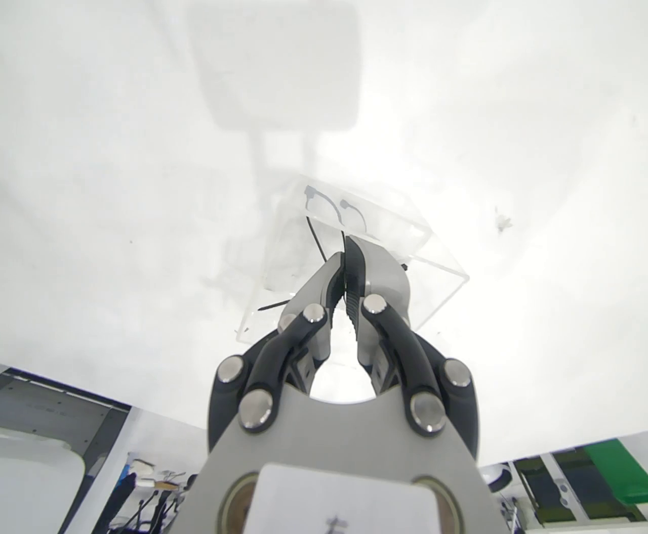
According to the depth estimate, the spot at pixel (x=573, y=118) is 105 mm from the camera.
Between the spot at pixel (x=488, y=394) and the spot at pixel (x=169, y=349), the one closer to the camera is the spot at pixel (x=169, y=349).
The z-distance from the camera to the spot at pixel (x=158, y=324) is 182 mm.
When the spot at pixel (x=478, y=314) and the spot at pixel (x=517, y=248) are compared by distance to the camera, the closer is the spot at pixel (x=517, y=248).
